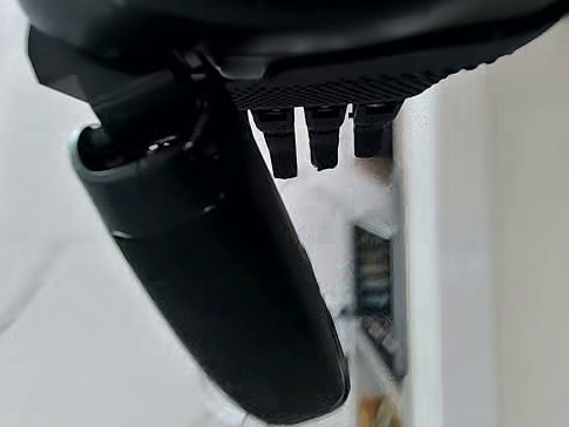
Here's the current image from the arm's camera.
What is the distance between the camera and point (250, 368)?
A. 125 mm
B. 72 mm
B
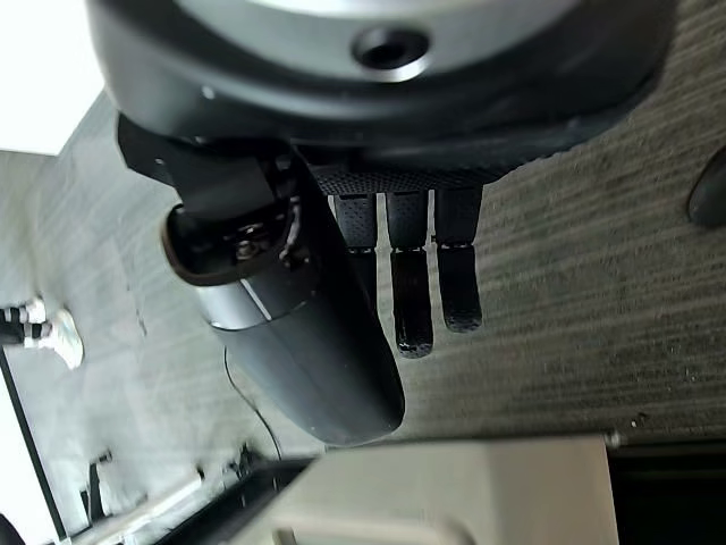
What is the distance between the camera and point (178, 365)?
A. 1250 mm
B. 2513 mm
A
